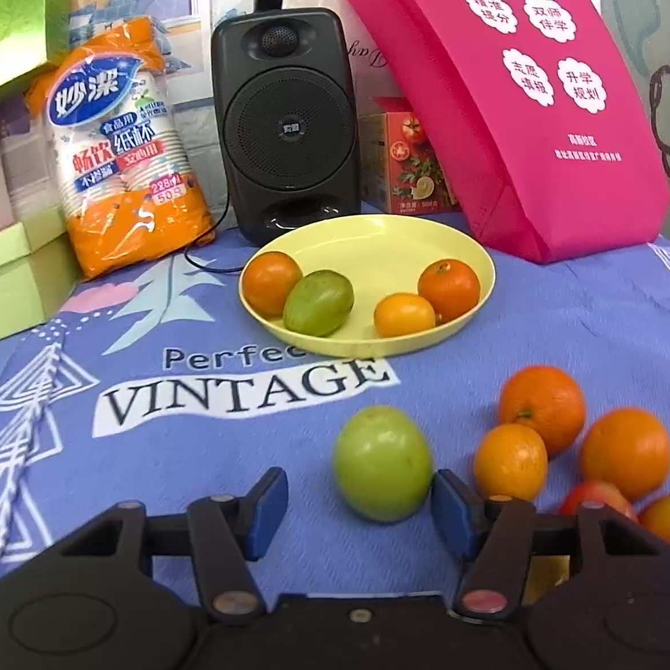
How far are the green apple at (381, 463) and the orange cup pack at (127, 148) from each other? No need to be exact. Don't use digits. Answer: Fifteen inches
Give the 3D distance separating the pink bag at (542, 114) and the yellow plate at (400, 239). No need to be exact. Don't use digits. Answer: Eight inches
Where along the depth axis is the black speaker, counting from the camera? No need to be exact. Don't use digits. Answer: Thirteen inches
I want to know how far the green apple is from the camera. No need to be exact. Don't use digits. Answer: Five inches
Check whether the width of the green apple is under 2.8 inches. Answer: Yes
